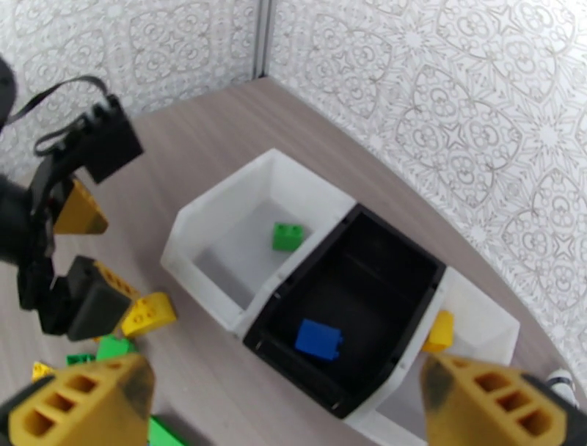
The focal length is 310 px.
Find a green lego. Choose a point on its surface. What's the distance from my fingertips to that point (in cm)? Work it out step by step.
Where the fingertips would meet: at (298, 378), depth ≈ 9.0 cm
Green lego: at (288, 235), depth ≈ 34.8 cm
Forward = object depth − fingertip depth = 34.8 − 9.0 = 25.8 cm
Right of the fingertips ≈ -0.5 cm
Down from the fingertips ≈ -3.8 cm
Distance = √(forward² + right² + down²) = √(25.8² + (-0.5)² + (-3.8)²) = 26.1 cm
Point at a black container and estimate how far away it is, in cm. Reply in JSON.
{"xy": [367, 282], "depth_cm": 35.3}
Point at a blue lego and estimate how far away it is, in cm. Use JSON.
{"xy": [318, 340], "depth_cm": 27.3}
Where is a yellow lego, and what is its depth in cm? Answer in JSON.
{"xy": [151, 312], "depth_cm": 27.7}
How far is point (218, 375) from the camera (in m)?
0.270
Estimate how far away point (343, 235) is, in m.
0.306
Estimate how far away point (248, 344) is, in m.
0.262
